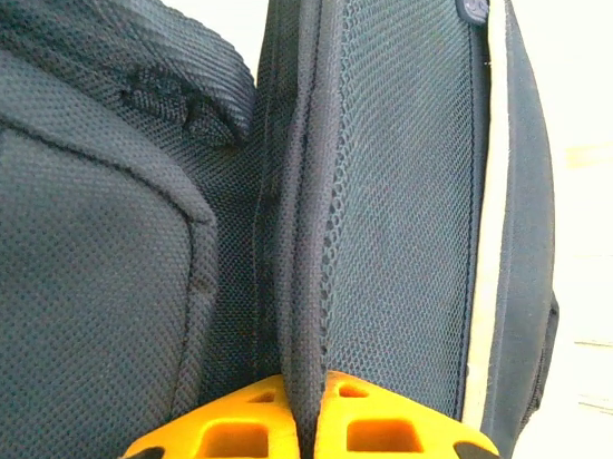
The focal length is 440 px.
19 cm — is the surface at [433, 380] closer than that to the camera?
yes
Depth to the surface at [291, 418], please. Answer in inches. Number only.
2.8
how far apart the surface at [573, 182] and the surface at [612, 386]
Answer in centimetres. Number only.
24.3
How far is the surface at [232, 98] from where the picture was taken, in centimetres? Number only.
8.9
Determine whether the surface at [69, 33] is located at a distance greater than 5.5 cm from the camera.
yes
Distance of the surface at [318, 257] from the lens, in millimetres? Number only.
74
